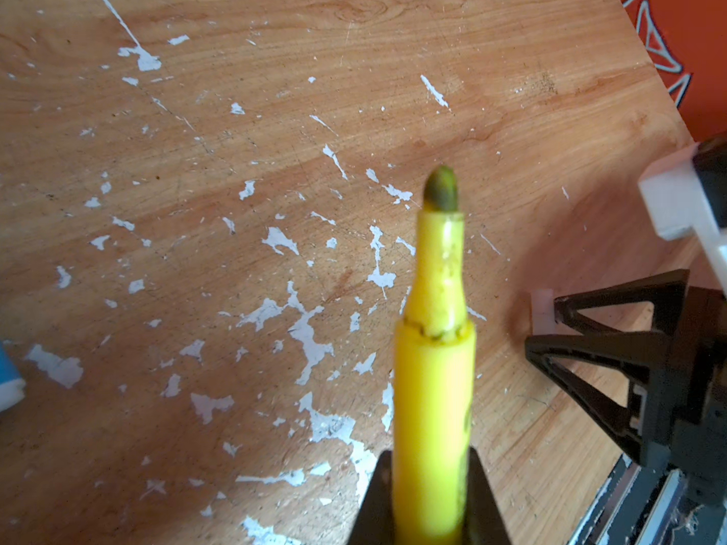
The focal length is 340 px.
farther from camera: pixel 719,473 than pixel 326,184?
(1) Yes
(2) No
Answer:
(2) No
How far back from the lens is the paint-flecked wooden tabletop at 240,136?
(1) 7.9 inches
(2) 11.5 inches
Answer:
(1) 7.9 inches
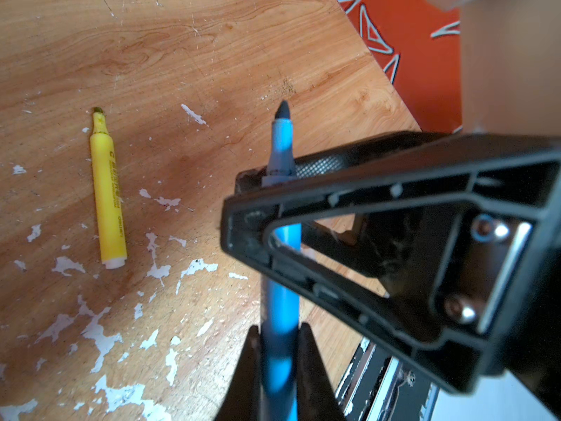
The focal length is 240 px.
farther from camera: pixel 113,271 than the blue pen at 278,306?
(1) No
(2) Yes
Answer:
(2) Yes
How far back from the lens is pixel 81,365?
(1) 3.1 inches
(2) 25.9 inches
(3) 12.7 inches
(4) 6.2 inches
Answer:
(4) 6.2 inches
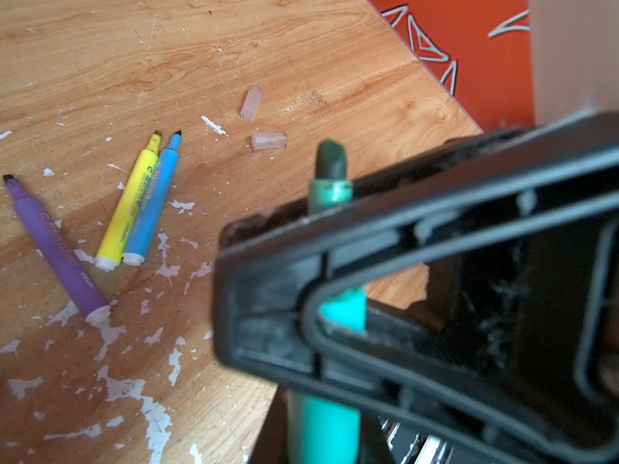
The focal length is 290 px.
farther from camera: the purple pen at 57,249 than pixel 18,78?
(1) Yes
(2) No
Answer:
(2) No
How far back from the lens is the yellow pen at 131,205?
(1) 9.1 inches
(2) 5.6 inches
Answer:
(1) 9.1 inches
